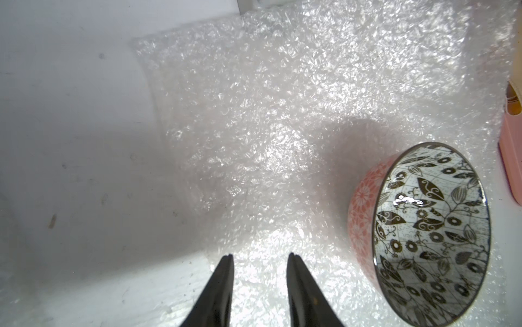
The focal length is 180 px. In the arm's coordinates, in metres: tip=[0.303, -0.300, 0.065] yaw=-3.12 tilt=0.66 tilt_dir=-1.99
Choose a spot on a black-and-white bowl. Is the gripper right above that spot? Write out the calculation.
Black-and-white bowl: at (423, 232)
Spot straight below the gripper: (240, 237)
Error right in the image ≈ 0.168 m
Error up in the image ≈ -0.004 m
Image right, in the arm's axes = (cos(yaw), sin(yaw)) = (cos(-3.12), sin(-3.12)) = (-1.000, -0.022)
Image up, in the arm's axes = (-sin(yaw), cos(yaw)) = (0.022, -1.000)
Move = error right · image right + error up · image up = 0.168 · (-1.000, -0.022) + (-0.004) · (0.022, -1.000) = (-0.168, 0.000) m
Goal = tip + move = (0.303, -0.300) + (-0.168, 0.000) = (0.135, -0.300) m
Distance to move = √((-0.168)² + 0.000²) = 0.168 m
Lined up (within 0.02 m)? 0.168 ≥ 0.02, so no
